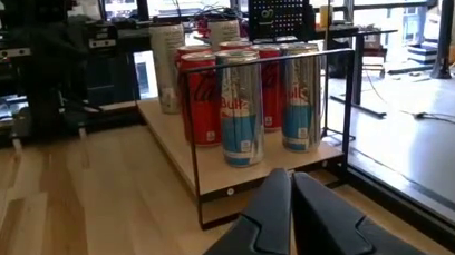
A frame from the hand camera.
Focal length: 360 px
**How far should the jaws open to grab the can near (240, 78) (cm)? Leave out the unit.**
4.9

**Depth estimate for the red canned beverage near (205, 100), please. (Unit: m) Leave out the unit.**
0.479

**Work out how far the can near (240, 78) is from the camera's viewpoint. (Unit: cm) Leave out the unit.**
41.0

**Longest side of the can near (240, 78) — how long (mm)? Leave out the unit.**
139

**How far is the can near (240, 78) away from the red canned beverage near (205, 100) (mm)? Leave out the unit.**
88

